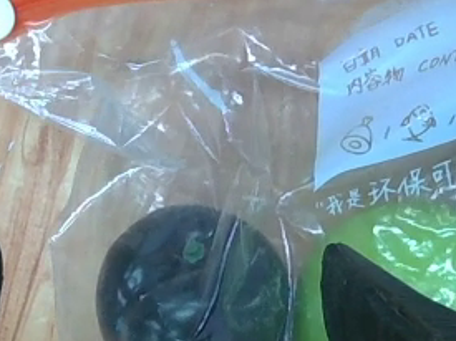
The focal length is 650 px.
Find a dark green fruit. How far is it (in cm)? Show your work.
Pixel: (193, 295)
Edge pixels: (99, 273), (280, 337)
Apparent size = sqrt((280 - 99)^2 + (337 - 273)^2) = 192 px
True size: about 6.0 cm
Depth = focal length * true size / apparent size = 650 * 6.0 / 192 = 20.3 cm
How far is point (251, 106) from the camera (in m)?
0.244
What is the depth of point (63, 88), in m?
0.249
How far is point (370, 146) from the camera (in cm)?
19.5
